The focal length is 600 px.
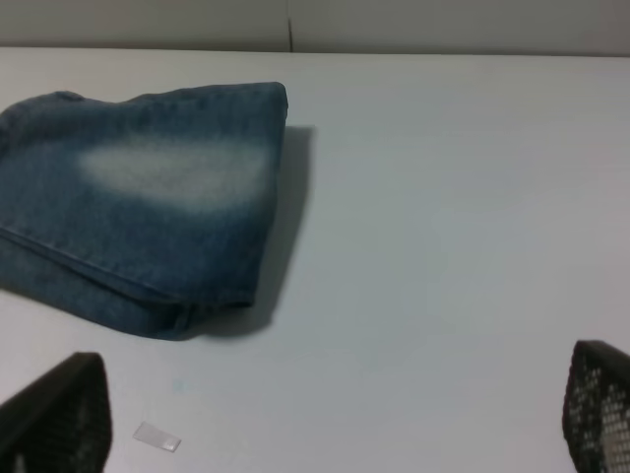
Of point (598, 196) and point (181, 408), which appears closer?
point (181, 408)

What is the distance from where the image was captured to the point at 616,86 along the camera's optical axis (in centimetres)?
61.9

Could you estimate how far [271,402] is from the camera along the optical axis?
0.395 m

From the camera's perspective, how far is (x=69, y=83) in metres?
0.640

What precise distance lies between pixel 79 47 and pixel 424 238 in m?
0.468

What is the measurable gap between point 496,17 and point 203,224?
16.25 inches

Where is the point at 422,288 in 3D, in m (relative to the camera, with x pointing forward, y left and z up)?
(0.455, -0.080, -0.039)

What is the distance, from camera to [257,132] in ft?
1.611

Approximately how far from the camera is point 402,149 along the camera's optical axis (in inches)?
22.13

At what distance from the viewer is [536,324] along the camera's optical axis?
1.416 feet

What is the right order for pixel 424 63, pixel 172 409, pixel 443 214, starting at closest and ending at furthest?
pixel 172 409
pixel 443 214
pixel 424 63

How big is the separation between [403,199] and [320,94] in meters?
0.170

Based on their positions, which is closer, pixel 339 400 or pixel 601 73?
pixel 339 400

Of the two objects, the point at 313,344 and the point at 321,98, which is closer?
the point at 313,344

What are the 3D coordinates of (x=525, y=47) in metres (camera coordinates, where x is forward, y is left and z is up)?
(0.663, -0.227, 0.207)

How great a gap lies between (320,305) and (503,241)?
0.160 meters

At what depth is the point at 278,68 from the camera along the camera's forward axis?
25.75 inches

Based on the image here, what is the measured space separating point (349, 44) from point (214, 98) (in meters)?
0.221

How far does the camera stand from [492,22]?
64.5 cm

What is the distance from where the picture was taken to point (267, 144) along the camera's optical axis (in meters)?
0.484

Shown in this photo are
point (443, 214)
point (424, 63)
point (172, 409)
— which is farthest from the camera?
point (424, 63)

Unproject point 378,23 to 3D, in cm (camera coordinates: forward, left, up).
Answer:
(65.5, -6.6, 23.1)

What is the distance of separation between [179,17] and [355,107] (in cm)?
22.6
